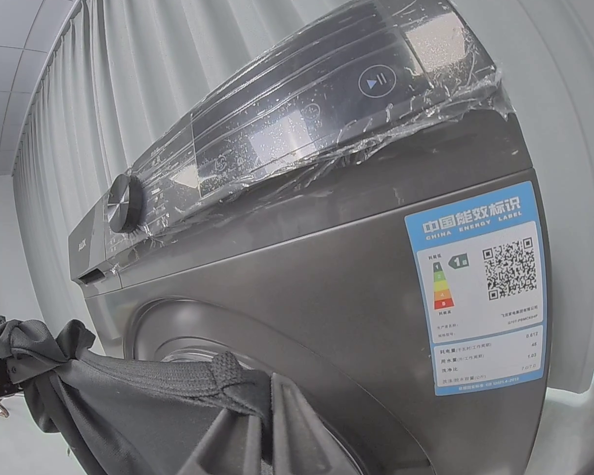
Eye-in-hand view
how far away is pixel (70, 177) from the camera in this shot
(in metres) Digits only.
1.269
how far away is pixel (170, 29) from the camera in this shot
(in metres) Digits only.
0.796
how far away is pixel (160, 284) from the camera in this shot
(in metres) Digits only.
0.223
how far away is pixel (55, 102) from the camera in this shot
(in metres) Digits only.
1.313
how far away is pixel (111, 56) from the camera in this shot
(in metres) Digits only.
0.949
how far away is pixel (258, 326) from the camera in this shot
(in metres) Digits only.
0.185
